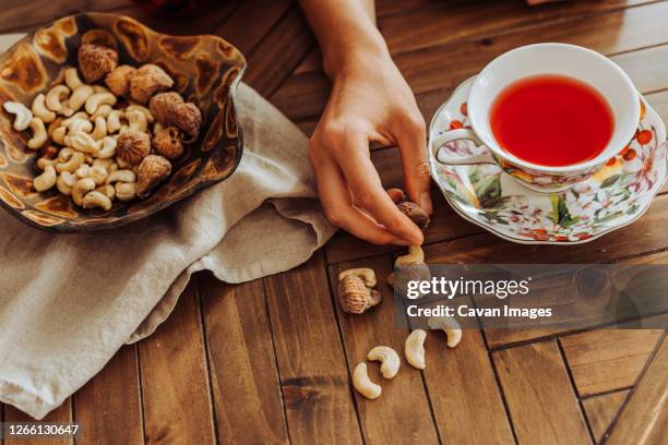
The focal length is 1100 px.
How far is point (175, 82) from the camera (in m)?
0.776
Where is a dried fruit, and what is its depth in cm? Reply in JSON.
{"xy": [176, 112], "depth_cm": 74.1}
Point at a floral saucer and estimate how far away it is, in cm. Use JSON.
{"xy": [558, 207], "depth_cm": 70.3}
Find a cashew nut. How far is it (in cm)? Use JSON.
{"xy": [416, 349], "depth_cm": 70.0}
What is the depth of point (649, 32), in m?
0.802
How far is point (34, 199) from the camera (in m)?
0.731
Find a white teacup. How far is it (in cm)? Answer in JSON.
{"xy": [546, 65], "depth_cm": 69.7}
